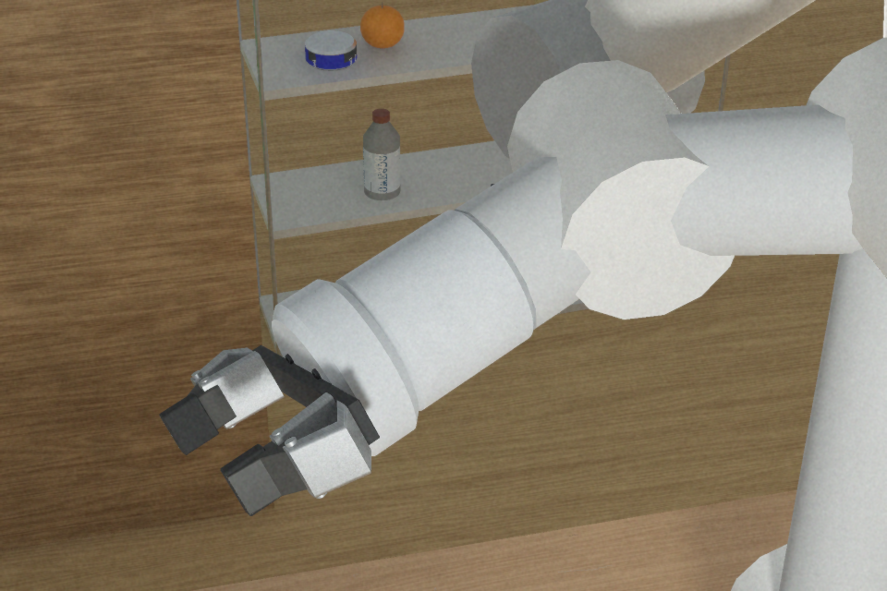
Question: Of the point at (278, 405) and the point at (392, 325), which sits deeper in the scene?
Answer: The point at (278, 405).

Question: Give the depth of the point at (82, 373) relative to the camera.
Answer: 7.1 feet.

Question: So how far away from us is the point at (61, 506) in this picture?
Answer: 7.5 feet.

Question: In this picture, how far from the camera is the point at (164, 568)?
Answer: 7.5 feet.

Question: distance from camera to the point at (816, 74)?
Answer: 11.9 feet.

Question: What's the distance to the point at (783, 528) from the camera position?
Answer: 3.6 feet.

